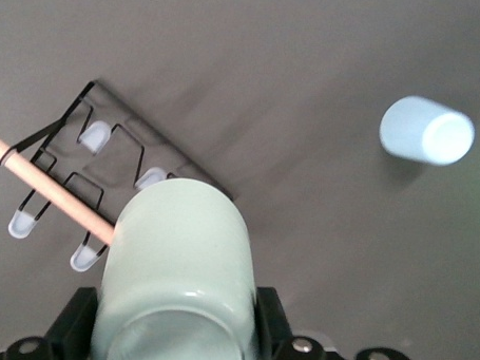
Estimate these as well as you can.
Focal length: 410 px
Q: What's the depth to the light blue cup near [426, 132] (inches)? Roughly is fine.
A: 17 in
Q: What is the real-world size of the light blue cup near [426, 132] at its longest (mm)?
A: 102 mm
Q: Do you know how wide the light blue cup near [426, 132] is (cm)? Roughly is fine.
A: 7 cm
